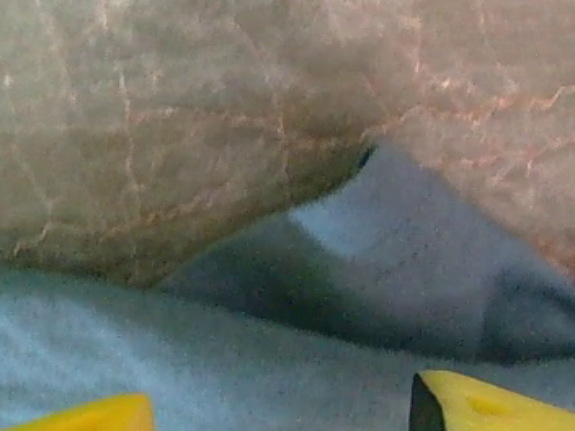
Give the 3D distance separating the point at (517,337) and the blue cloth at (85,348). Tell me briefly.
About 83 millimetres.
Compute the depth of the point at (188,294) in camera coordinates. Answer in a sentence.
The point at (188,294) sits about 121 millimetres away.
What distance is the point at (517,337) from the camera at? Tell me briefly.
Maybe 131 millimetres.
